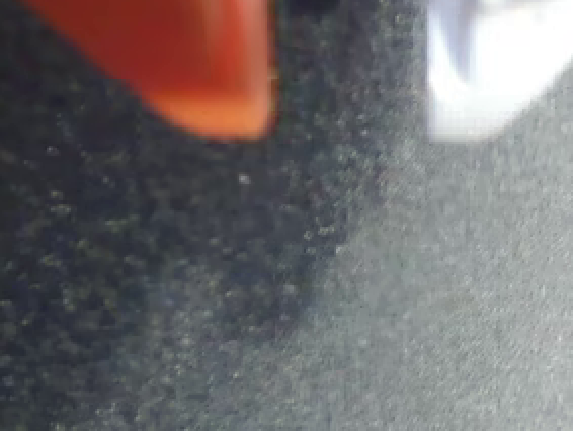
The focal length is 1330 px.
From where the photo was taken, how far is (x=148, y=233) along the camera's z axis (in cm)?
17.1

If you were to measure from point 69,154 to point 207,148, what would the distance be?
1.8cm

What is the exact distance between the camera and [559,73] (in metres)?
0.17

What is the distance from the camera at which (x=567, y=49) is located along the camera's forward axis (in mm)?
161

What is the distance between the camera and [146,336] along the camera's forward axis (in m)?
0.17

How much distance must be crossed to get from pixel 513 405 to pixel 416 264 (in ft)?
0.07

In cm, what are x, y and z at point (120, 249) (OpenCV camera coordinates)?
(-2.1, 0.4, 17.1)

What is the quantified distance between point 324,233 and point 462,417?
0.094 ft

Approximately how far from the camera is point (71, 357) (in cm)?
17.0

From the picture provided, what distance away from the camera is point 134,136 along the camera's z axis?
174mm

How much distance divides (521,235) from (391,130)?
0.02 m

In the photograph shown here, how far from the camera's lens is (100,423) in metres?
0.17

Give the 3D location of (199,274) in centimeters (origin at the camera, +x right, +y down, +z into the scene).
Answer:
(-1.1, 0.7, 16.9)

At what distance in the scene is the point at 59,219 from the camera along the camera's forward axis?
0.570ft

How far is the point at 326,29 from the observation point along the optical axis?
171 millimetres

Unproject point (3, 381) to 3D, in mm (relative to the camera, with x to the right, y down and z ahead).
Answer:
(-36, 21, 171)

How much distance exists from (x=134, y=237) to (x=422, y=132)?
0.127ft
